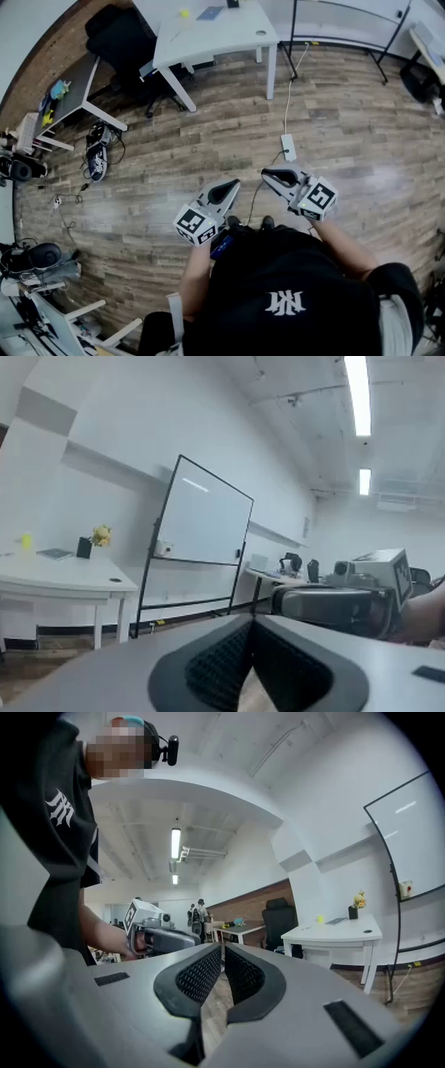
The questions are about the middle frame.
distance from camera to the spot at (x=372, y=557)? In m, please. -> approx. 0.20 m
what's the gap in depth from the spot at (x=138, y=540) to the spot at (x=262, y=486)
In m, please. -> approx. 1.11 m
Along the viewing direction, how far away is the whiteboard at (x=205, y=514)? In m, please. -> approx. 1.78 m
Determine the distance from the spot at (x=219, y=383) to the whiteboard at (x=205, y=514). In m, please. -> approx. 1.61 m
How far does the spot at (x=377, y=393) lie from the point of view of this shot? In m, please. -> approx. 1.47 m
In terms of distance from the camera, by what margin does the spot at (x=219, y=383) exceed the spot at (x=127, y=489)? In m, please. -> approx. 0.30 m
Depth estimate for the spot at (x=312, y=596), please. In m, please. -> approx. 0.15 m
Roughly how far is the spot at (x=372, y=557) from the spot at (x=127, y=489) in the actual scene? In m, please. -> approx. 1.69 m
